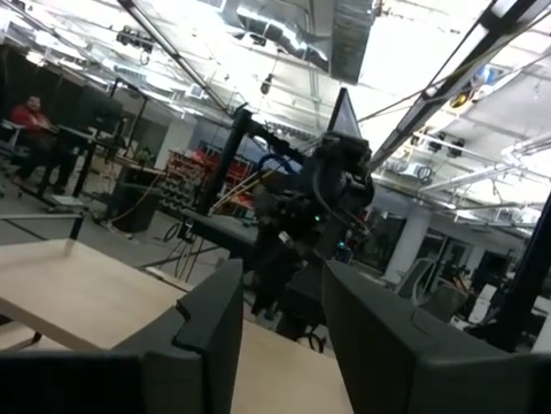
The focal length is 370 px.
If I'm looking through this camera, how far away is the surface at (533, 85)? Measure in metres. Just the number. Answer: 3.289
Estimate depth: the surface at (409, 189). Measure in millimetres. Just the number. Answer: 4599
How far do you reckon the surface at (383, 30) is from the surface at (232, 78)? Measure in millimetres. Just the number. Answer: 2049
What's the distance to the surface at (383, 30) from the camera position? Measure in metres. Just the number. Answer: 3.173
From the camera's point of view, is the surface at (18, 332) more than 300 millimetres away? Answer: Yes.
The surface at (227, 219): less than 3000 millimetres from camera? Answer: Yes.
